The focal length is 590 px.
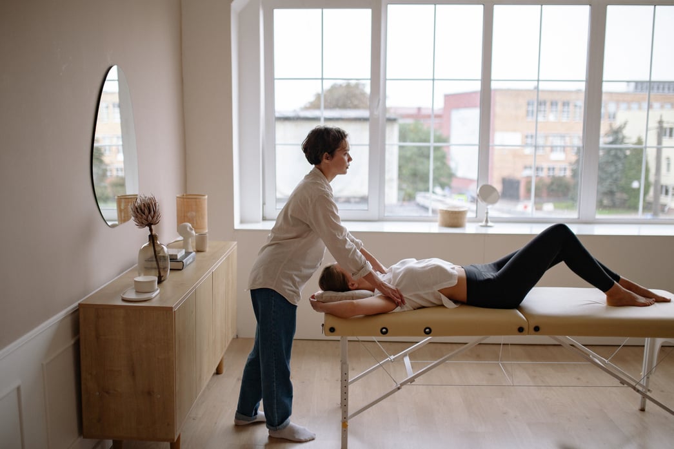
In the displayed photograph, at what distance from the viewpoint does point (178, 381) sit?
7.63 ft

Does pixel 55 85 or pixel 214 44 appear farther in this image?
pixel 214 44

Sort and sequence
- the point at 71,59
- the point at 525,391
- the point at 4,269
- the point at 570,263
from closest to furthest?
the point at 4,269
the point at 71,59
the point at 570,263
the point at 525,391

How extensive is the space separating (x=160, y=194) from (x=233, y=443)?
4.67 ft

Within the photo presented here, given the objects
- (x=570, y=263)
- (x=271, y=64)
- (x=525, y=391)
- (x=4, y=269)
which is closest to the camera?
(x=4, y=269)

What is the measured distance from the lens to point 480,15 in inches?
161

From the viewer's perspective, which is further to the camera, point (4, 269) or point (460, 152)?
point (460, 152)

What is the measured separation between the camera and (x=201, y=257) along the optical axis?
121 inches

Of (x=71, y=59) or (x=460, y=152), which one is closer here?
(x=71, y=59)

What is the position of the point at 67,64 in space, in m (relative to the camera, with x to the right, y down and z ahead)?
(-1.02, -0.60, 2.23)

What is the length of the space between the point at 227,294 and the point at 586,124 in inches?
108

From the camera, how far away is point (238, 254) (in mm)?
3893

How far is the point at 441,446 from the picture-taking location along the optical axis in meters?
2.67

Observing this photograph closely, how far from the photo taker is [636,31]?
409 cm

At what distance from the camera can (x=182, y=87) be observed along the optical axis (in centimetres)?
378

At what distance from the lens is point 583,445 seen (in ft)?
8.79

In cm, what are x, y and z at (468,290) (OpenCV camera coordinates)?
(59, 29, 264)

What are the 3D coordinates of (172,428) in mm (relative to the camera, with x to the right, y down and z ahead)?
(-636, 790, 2289)

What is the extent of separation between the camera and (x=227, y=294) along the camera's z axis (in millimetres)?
3328

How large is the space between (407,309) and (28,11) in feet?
5.96

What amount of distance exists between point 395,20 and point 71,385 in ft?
10.1

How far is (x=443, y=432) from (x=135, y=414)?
1.40 m

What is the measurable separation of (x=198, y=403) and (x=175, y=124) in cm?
165
